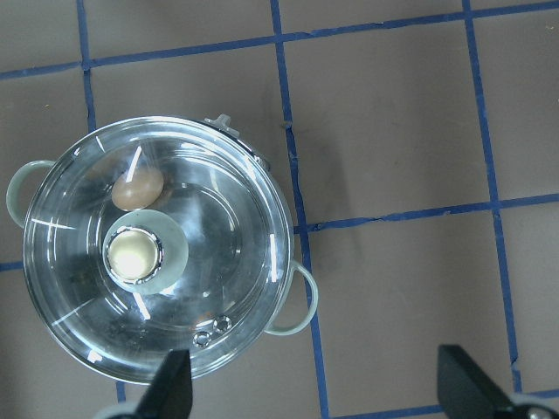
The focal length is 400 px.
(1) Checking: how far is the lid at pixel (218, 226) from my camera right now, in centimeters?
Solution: 44.6 centimeters
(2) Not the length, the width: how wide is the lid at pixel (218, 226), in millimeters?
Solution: 242 millimeters
